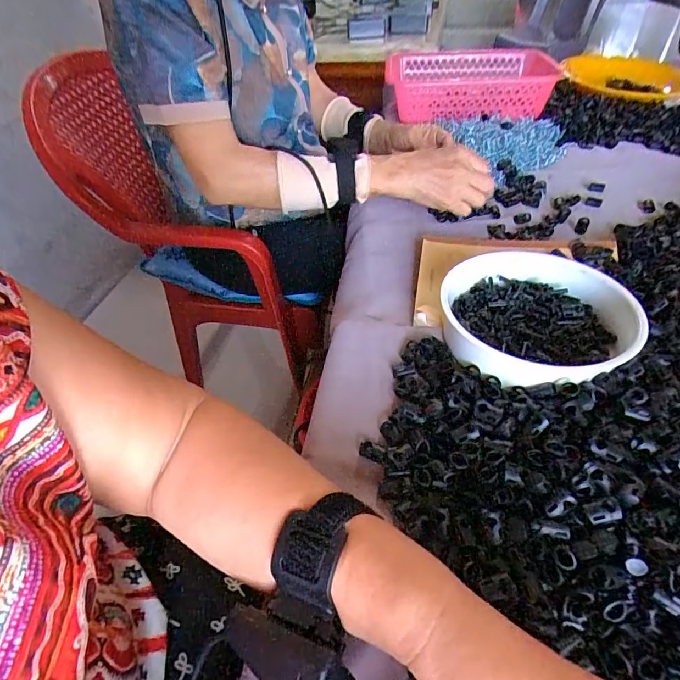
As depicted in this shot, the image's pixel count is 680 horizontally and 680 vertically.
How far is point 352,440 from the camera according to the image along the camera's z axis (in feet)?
1.08

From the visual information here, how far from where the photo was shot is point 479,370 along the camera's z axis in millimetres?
349

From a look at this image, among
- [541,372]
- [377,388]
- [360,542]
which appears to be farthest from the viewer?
[377,388]

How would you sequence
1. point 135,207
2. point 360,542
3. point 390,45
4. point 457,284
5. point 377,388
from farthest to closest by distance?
point 390,45 > point 135,207 > point 457,284 > point 377,388 > point 360,542

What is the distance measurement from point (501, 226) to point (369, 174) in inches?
7.29

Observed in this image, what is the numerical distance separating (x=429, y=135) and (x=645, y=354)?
1.404ft

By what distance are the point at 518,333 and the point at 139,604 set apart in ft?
1.23

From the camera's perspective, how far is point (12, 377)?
0.18 m

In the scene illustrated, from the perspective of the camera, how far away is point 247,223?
0.66 metres

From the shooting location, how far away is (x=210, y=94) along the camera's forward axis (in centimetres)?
48.9

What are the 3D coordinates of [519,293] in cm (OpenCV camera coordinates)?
(17.5, -4.6, 41.1)

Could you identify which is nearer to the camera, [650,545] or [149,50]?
[650,545]

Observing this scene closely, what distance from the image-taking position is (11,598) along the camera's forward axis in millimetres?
168

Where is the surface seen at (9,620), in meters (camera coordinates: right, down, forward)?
(-0.130, 0.110, 0.165)

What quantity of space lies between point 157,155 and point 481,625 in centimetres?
65.8

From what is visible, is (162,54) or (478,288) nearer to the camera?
(478,288)

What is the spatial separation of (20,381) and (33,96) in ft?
2.07

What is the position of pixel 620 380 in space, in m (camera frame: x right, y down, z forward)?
(0.211, 0.031, 0.317)

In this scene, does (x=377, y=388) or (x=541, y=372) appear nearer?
(x=541, y=372)

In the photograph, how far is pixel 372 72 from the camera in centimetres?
129.7

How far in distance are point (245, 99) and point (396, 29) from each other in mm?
969

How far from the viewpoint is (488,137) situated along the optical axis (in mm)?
660

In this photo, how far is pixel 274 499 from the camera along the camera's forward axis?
23.9 centimetres
